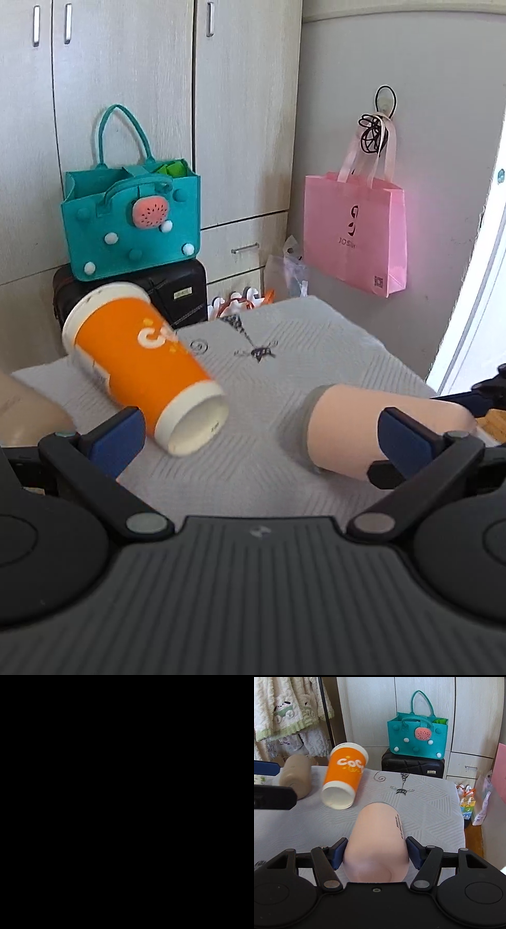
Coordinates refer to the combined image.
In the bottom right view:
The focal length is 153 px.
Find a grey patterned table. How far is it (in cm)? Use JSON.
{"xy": [427, 806], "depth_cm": 27.0}
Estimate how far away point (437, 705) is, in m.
0.68
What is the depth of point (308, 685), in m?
0.63
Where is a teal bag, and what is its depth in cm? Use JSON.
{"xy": [417, 739], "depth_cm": 68.3}
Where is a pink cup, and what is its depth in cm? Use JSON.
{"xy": [377, 839], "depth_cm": 11.9}
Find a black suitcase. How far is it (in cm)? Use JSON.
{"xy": [413, 766], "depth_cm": 76.3}
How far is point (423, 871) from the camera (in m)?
0.07
